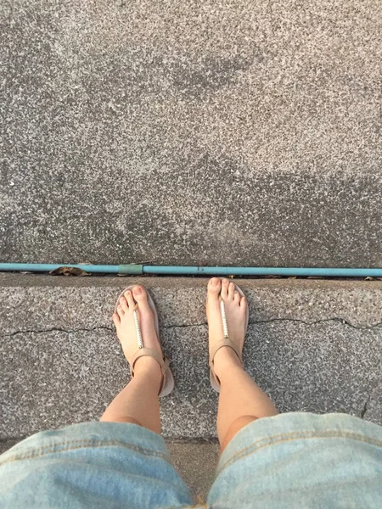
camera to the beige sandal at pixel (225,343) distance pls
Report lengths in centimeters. Approximately 125.5 centimeters.
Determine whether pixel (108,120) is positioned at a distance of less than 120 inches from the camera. Yep.
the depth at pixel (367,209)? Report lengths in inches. Approximately 52.7 inches.
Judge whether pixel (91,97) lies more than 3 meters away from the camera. Nope.
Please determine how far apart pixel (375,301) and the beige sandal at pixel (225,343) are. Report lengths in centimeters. Approximately 35.1 centimeters.
